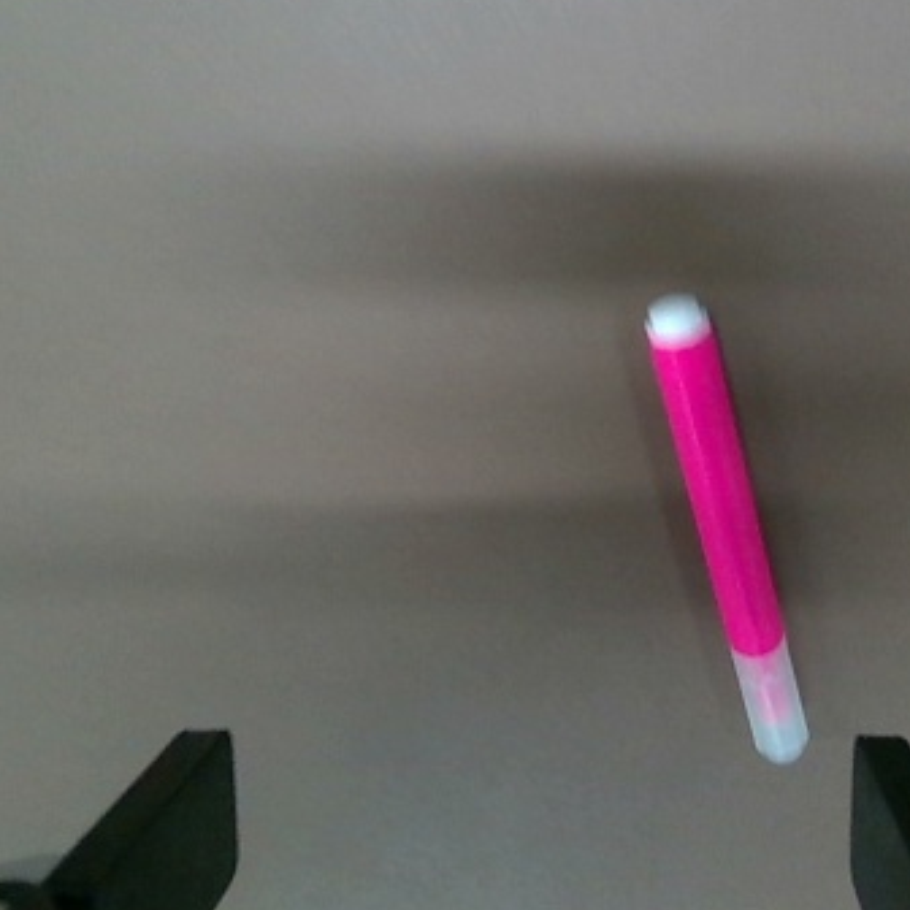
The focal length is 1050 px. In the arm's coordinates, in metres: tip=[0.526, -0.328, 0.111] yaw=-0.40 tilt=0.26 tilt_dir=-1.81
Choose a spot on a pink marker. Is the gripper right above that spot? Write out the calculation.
Pink marker: pixel (678, 329)
Going straight down, the gripper lands at: (552, 446)
Offset right in the image ≈ 0.033 m
Offset up in the image ≈ 0.033 m
Image right, in the arm's axes = (cos(yaw), sin(yaw)) = (cos(-0.40), sin(-0.40)) = (0.921, -0.389)
Image up, in the arm's axes = (-sin(yaw), cos(yaw)) = (0.389, 0.921)
Move = offset right × image right + offset up × image up = 0.033 × (0.921, -0.389) + 0.033 × (0.389, 0.921) = (0.043, 0.018) m
New position = tip + move = (0.526, -0.328) + (0.043, 0.018) = (0.569, -0.310) m
Distance to move = √(0.043² + 0.018²) = 0.047 m
Lined up (within 0.02 m)? 0.047 ≥ 0.02, so no
